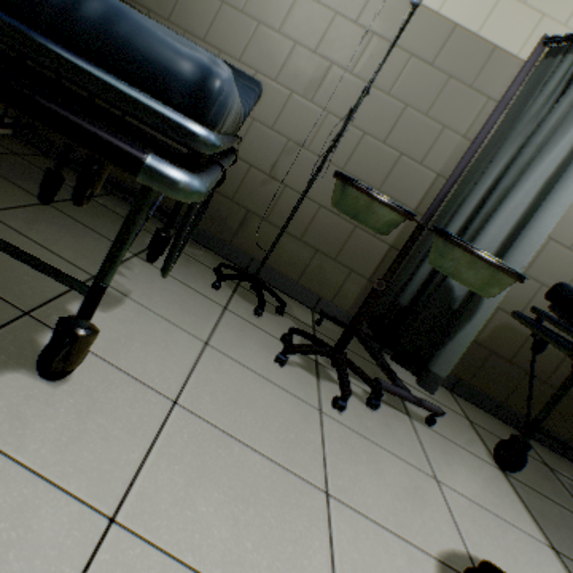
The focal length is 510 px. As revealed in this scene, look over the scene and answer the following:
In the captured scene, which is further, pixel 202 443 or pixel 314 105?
pixel 314 105

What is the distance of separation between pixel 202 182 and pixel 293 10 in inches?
103

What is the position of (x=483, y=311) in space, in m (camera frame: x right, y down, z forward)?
(0.83, 0.10, 2.33)

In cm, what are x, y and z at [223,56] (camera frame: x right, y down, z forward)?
(-39, -140, 300)

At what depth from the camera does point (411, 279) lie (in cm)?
270

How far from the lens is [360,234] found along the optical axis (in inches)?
127

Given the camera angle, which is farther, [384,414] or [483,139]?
[483,139]

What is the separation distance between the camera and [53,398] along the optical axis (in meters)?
1.15

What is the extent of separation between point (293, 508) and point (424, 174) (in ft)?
7.62

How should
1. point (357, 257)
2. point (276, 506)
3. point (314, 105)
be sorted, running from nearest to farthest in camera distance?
point (276, 506)
point (314, 105)
point (357, 257)

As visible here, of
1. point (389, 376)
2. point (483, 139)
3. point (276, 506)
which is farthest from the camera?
point (483, 139)

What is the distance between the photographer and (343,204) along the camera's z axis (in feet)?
6.95

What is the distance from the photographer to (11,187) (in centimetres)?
225

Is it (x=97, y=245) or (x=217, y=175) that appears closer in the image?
(x=217, y=175)

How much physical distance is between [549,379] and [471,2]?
229 cm

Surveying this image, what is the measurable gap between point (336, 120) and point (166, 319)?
1780 millimetres

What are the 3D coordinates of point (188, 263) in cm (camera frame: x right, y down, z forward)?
(-55, -13, 274)

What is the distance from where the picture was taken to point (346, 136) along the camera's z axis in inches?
122

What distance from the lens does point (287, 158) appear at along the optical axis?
3.13 m

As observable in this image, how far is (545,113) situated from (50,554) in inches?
105

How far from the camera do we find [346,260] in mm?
3268

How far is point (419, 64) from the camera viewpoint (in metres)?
3.00

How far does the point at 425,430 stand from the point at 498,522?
521 mm
